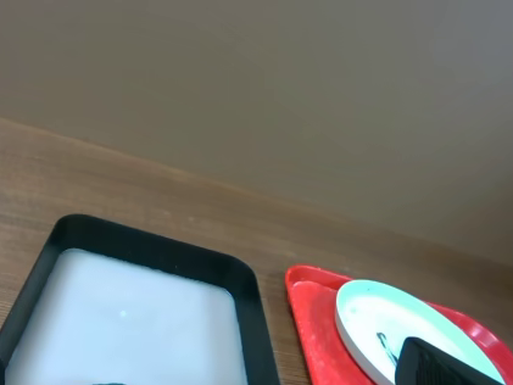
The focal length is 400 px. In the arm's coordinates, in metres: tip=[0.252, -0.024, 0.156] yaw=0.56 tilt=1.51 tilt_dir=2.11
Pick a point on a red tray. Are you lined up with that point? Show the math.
Red tray: pixel (316, 347)
Going straight down, the gripper lands: below the image
Offset right in the image ≈ 0.177 m
Offset up in the image ≈ 0.197 m
Image right, in the arm's axes = (cos(yaw), sin(yaw)) = (cos(0.56), sin(0.56)) = (0.847, 0.531)
Image up, in the arm's axes = (-sin(yaw), cos(yaw)) = (-0.531, 0.847)
Move = offset right · image right + offset up · image up = 0.177 · (0.847, 0.531) + 0.197 · (-0.531, 0.847) = (0.045, 0.261) m
Target = tip + move = (0.252, -0.024) + (0.045, 0.261) = (0.297, 0.237) m
Length of the move = √(0.045² + 0.261²) = 0.265 m
Lined up (within 0.02 m)? 0.265 ≥ 0.02, so no
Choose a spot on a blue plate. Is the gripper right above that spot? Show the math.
Blue plate: pixel (395, 335)
Going straight down, the gripper lands: below the image
Offset right in the image ≈ 0.287 m
Offset up in the image ≈ 0.245 m
Image right, in the arm's axes = (cos(yaw), sin(yaw)) = (cos(0.56), sin(0.56)) = (0.847, 0.531)
Image up, in the arm's axes = (-sin(yaw), cos(yaw)) = (-0.531, 0.847)
Move = offset right · image right + offset up · image up = 0.287 · (0.847, 0.531) + 0.245 · (-0.531, 0.847) = (0.113, 0.360) m
Target = tip + move = (0.252, -0.024) + (0.113, 0.360) = (0.365, 0.336) m
Length of the move = √(0.113² + 0.360²) = 0.377 m
Lined up (within 0.02 m)? 0.377 ≥ 0.02, so no
